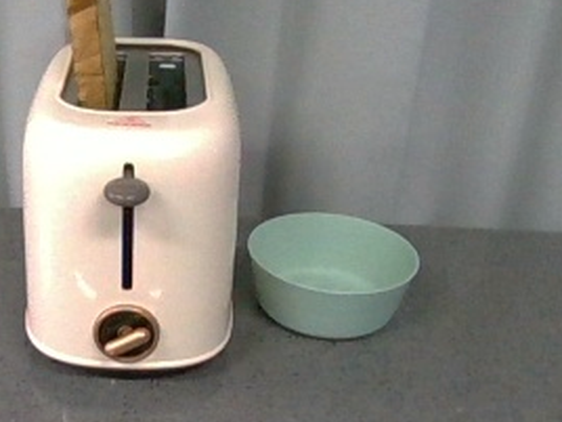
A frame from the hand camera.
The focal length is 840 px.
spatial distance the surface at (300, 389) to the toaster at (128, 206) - 16.9 centimeters
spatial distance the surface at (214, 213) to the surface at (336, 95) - 27.6 centimeters
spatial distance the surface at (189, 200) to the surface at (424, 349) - 21.9 centimeters
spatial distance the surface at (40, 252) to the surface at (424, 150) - 38.5 centimeters
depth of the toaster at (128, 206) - 45.2 centimeters
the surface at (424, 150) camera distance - 75.4 centimeters
